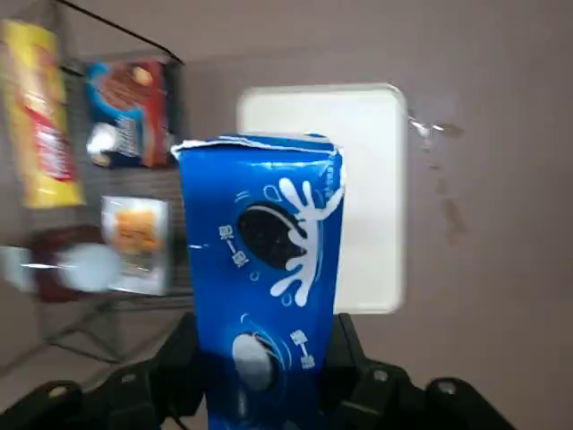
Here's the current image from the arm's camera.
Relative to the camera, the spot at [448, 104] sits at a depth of 55.0cm.
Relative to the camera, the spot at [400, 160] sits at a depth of 56.4cm.
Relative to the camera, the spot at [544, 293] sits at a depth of 58.1cm.
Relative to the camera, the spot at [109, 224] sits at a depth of 55.3cm.
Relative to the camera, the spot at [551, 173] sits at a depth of 55.6cm.
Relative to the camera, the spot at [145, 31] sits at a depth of 55.8cm.
